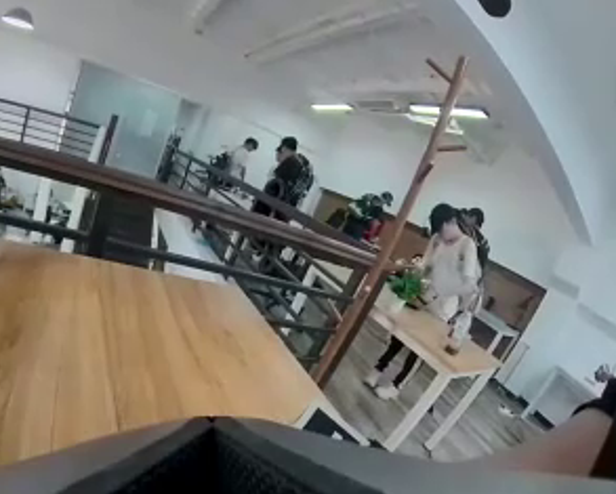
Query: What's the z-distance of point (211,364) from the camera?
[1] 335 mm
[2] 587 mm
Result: [2] 587 mm
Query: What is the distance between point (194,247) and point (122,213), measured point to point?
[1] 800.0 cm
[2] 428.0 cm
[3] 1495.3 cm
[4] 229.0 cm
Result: [4] 229.0 cm
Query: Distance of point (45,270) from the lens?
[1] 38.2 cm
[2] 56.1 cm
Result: [2] 56.1 cm
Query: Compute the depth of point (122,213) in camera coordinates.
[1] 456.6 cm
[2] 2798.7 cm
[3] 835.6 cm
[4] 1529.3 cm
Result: [1] 456.6 cm
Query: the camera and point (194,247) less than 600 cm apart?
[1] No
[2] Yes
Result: [2] Yes
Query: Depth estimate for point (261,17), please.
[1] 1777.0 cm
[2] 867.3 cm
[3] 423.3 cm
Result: [3] 423.3 cm
